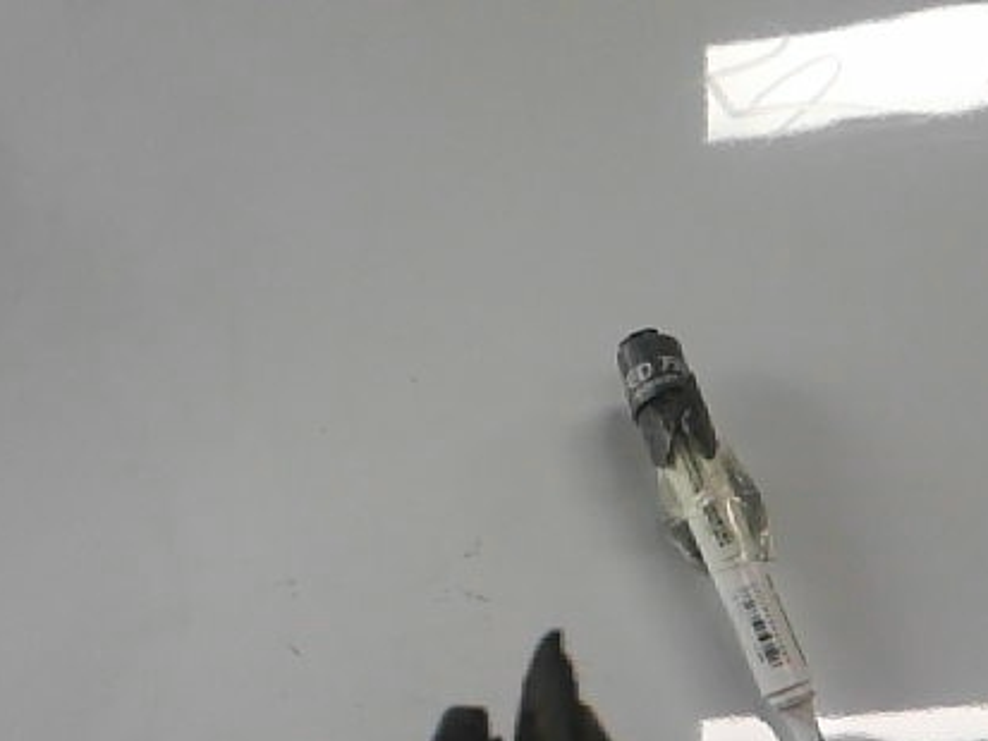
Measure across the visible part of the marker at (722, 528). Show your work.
True size: about 11.6 cm
Edges: (623, 342), (815, 703)
Size in pixels = sqrt((815 - 623)^2 + (703 - 342)^2) = 409 px
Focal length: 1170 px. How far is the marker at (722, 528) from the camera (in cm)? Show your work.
Distance from the camera = focal length * true size / size in pixels = 1170 * 11.6 / 409 = 33.2 cm
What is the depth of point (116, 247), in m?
0.398
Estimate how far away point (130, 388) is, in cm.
38.3
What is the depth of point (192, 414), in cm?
37.9
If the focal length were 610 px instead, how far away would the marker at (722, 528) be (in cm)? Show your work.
Distance from the camera = focal length * true size / size in pixels = 610 * 11.6 / 409 = 17.3 cm
